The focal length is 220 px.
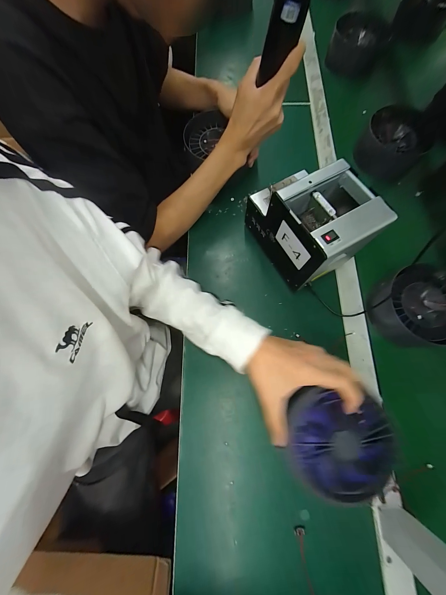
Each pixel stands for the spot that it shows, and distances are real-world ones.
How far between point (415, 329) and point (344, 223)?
0.223m

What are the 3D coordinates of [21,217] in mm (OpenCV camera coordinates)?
(-143, -57, 155)

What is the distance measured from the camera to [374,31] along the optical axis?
0.574 m

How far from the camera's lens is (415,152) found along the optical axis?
1.495ft

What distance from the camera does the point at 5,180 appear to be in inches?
5.57

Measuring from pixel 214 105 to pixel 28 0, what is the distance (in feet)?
1.021

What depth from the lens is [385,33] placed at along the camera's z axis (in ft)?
1.837

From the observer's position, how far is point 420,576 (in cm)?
25.2

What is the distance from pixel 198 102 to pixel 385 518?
82.0 centimetres

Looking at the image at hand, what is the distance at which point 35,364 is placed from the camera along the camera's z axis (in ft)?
0.592

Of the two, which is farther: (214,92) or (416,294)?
(214,92)

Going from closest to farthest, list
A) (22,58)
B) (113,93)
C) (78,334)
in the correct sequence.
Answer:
(78,334)
(22,58)
(113,93)

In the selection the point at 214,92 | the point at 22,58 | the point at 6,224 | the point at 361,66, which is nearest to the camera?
the point at 6,224

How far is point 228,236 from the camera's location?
0.460 metres

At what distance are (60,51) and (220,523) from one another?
68.4cm

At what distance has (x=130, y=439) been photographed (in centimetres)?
51.9

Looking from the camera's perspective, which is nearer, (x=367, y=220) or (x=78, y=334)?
(x=78, y=334)

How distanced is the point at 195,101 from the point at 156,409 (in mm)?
731

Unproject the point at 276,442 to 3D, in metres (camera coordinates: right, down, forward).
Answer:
(0.070, 0.188, 0.283)

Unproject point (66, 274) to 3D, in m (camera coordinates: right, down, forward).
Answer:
(-0.140, -0.021, 0.196)

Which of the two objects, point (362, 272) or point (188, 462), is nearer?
point (188, 462)

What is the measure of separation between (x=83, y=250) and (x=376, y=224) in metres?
0.358

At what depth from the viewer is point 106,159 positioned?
32.5 centimetres
